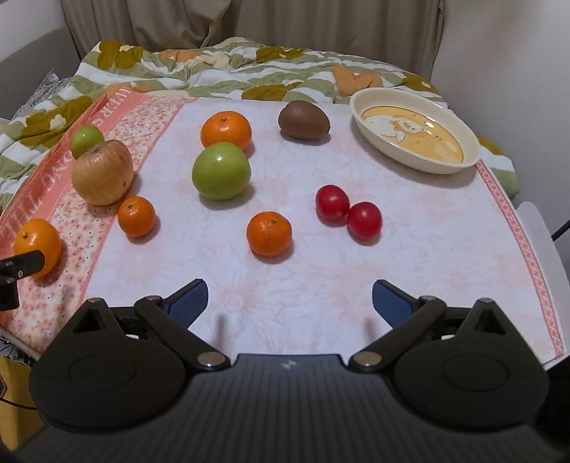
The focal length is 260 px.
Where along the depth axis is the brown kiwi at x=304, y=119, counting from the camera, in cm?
30.3 centimeters.

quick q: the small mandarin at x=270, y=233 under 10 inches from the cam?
Yes.

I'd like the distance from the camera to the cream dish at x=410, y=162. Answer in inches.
11.0 inches.

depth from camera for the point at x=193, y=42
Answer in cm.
116.1 centimeters.

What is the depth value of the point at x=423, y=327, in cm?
6.8 centimeters.

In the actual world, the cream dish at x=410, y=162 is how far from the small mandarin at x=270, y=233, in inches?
7.4 inches.

